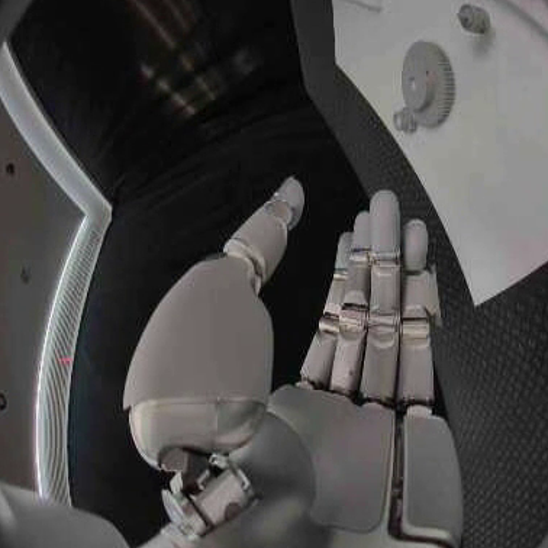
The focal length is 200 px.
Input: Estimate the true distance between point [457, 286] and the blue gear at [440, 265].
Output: The camera can't see the blue gear from here.
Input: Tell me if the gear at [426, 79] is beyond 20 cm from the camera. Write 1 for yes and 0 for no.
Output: 0
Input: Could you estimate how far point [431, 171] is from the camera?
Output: 14.4 cm.
